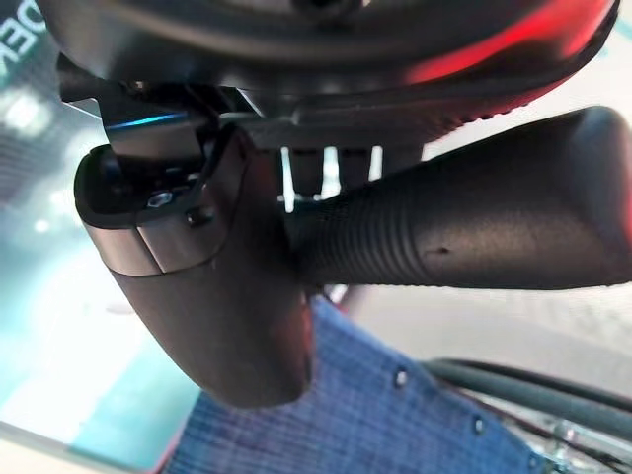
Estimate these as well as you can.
Question: For this image, determine the depth of the spot at pixel x=260, y=211. In centimetres, please.
Answer: It's 7.2 centimetres away.

Question: For this image, determine the depth of the spot at pixel x=556, y=222. In centimetres, please.
Answer: It's 5.4 centimetres away.

Question: For this image, determine the depth of the spot at pixel x=221, y=231. In centimetres, please.
Answer: It's 6.3 centimetres away.

Question: For this image, determine the depth of the spot at pixel x=301, y=370. In centimetres, please.
Answer: It's 10.0 centimetres away.

Question: For this image, determine the depth of the spot at pixel x=83, y=191. In centimetres, please.
Answer: It's 6.2 centimetres away.

Question: For this image, determine the depth of the spot at pixel x=443, y=231. In centimetres, please.
Answer: It's 6.5 centimetres away.

Question: Length of the straight line joining the spot at pixel x=260, y=211 and the spot at pixel x=83, y=191, in centimetres?
Answer: Best guess: 3.6 centimetres.

